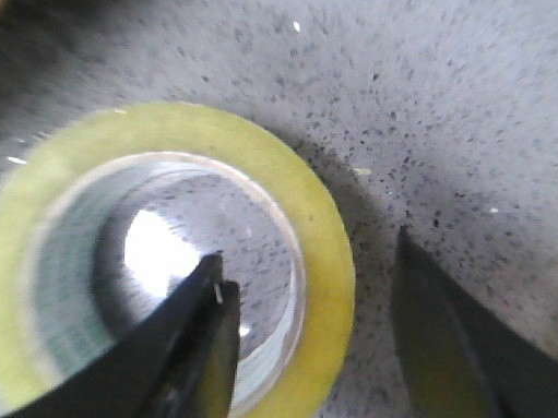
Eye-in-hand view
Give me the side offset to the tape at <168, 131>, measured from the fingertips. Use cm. Best guess: 4.2 cm to the left.
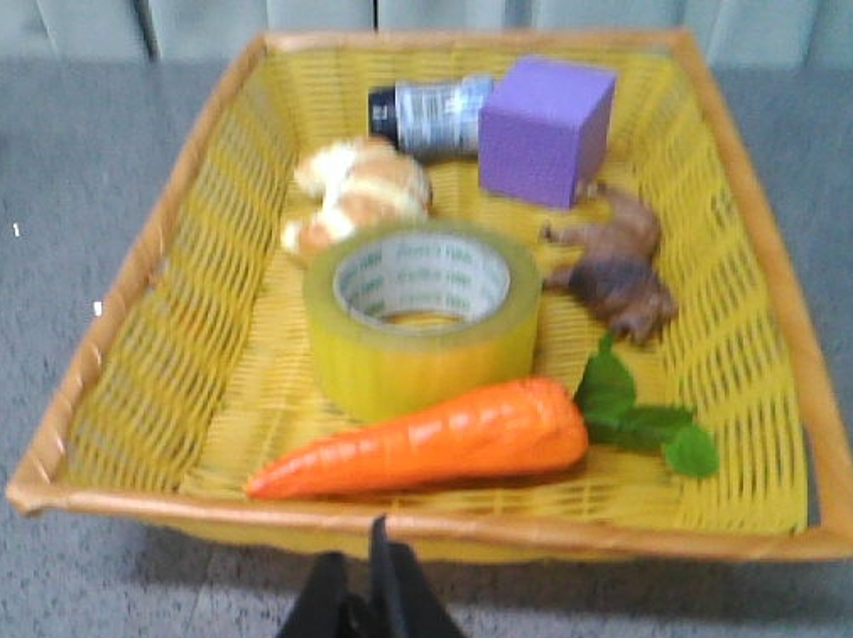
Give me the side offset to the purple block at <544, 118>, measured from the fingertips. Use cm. Best guess: 10.1 cm to the right.
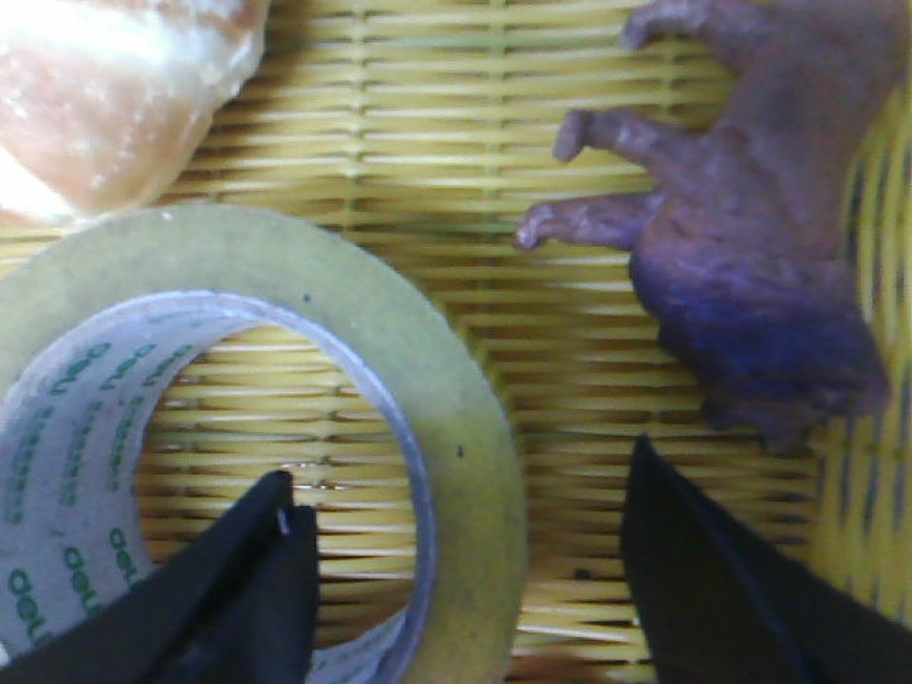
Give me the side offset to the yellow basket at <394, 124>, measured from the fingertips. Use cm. Best guess: 1.7 cm to the left.
